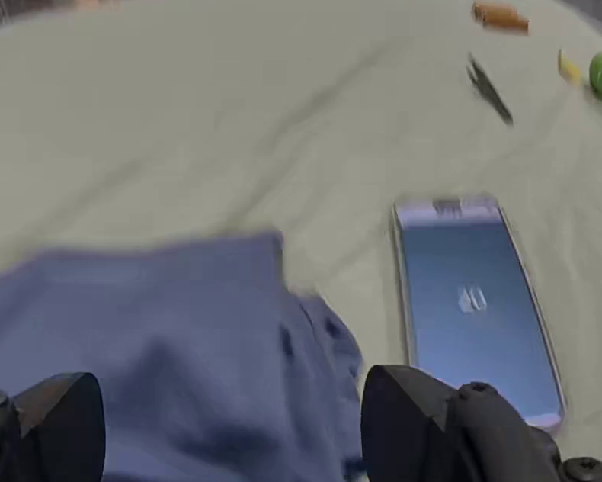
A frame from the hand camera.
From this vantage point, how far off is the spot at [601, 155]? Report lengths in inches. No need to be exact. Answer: The depth is 13 in.
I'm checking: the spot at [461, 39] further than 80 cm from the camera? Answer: no
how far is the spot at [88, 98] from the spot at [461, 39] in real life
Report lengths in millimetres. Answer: Around 498 mm.
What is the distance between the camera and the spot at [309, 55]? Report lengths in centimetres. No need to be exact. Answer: The depth is 50 cm.
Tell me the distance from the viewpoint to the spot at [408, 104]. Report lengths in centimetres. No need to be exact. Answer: Around 40 cm.
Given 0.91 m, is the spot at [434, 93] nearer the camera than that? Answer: yes
